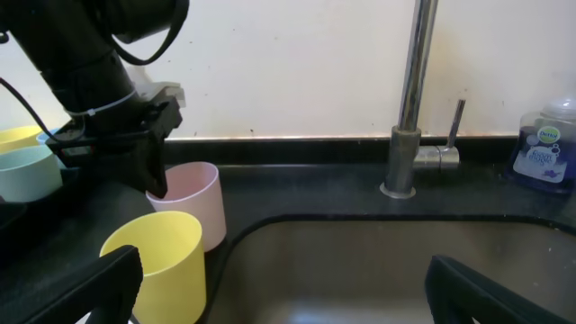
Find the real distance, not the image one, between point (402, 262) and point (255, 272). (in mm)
173 mm
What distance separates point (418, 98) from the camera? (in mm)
357 mm
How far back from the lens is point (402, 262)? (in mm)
344 mm
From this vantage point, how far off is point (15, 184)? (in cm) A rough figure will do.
36 cm
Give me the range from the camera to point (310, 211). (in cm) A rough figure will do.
38 cm
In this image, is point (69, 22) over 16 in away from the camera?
no
